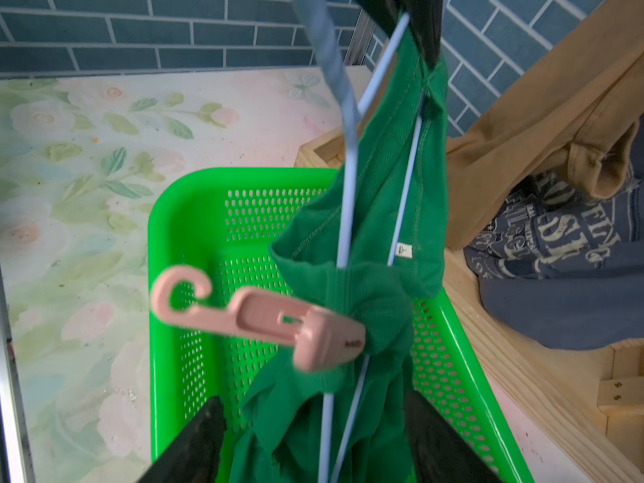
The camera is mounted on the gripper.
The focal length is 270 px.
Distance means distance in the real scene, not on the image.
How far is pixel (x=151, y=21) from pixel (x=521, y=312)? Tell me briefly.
The straight-line distance between pixel (x=151, y=21) and pixel (x=521, y=312) is 69.4 cm.
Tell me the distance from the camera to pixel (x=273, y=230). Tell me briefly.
The depth of pixel (x=273, y=230) is 32.8 cm.
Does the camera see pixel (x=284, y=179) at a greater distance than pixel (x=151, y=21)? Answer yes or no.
no
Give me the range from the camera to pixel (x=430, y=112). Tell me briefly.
The camera is separated from pixel (x=430, y=112) by 17.6 cm.
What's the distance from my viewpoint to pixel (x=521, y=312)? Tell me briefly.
The image puts pixel (x=521, y=312) at a depth of 36.1 cm.
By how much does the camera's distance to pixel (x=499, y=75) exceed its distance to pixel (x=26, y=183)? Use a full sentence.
Measured from the camera, pixel (x=499, y=75) sits behind pixel (x=26, y=183) by 20.7 cm.
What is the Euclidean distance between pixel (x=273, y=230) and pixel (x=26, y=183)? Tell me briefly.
Between pixel (x=273, y=230) and pixel (x=26, y=183), the distance is 29.0 cm.
